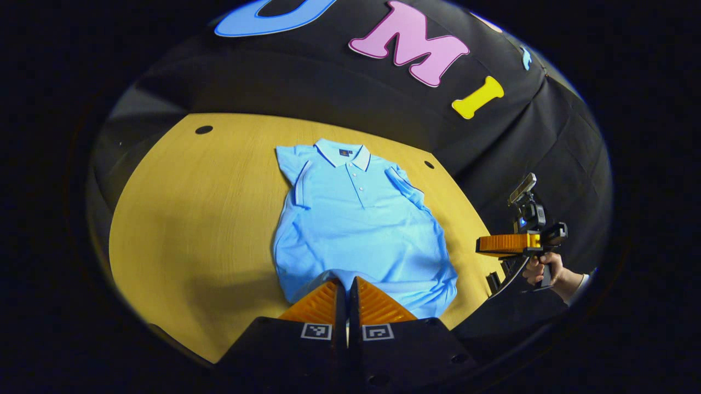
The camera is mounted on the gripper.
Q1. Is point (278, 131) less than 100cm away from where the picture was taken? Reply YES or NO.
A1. YES.

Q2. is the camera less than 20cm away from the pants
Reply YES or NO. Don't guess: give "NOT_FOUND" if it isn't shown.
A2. NOT_FOUND

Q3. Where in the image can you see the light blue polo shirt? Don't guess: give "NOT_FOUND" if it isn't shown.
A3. (358, 229)

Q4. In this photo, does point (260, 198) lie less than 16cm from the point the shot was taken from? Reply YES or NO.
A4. NO.

